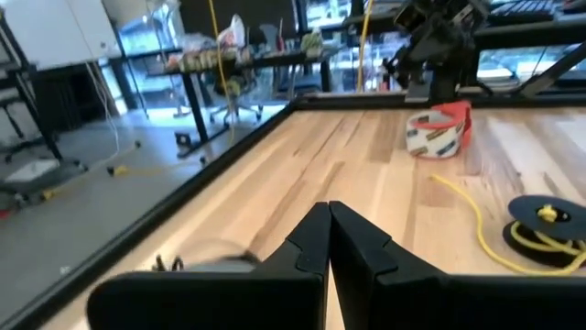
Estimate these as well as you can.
1. Quick one: depth of the point at (x=71, y=162)?
The point at (x=71, y=162) sits about 308 cm away.
2. distance from camera to the point at (x=104, y=48)?
Close to 379 cm.
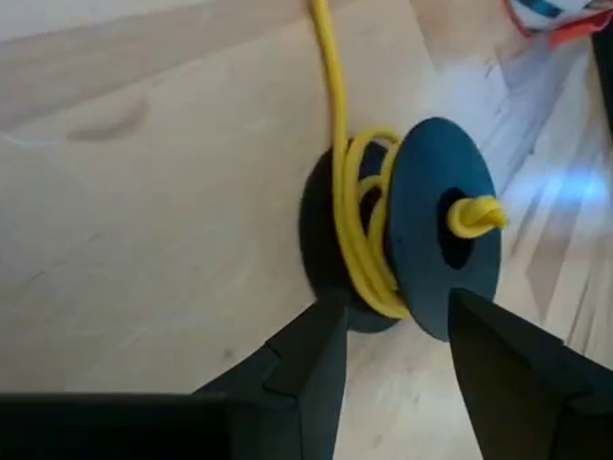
3. Quick one: depth of the point at (x=92, y=241)?
The point at (x=92, y=241) sits about 9 cm away.
4. distance from camera to the point at (x=369, y=90)?
Close to 16 cm.
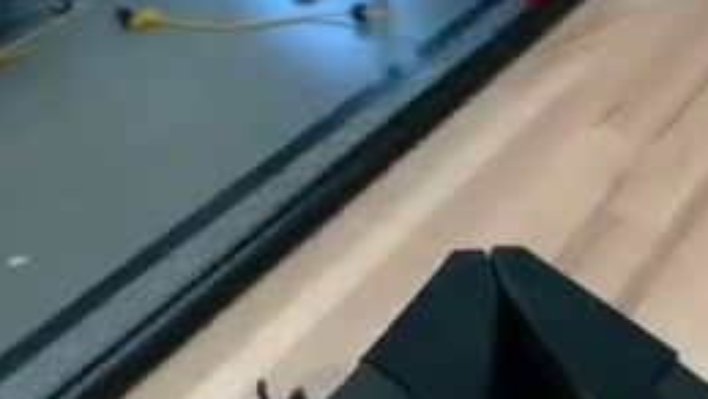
5. Quick one: depth of the point at (x=116, y=99)?
The point at (x=116, y=99) sits about 281 cm away.
6. distance from camera to the point at (x=329, y=260)?
Close to 54 cm.
